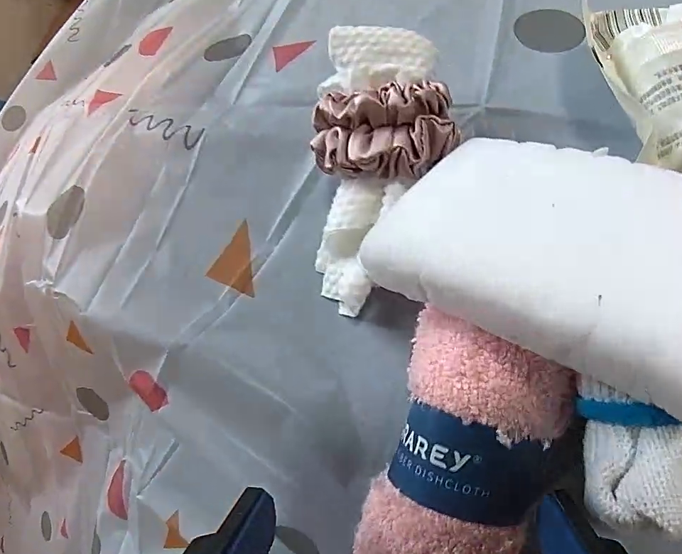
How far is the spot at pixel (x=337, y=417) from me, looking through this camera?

0.158 m.

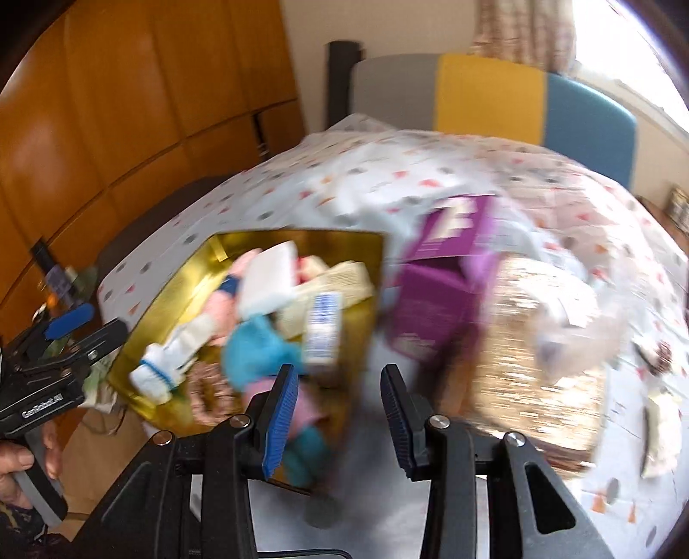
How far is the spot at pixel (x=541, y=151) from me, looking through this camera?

0.534 m.

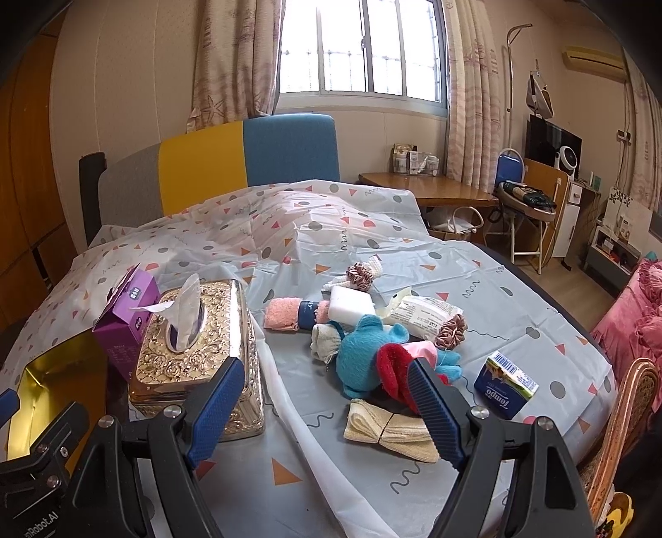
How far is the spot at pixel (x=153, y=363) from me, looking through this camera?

0.189 m.

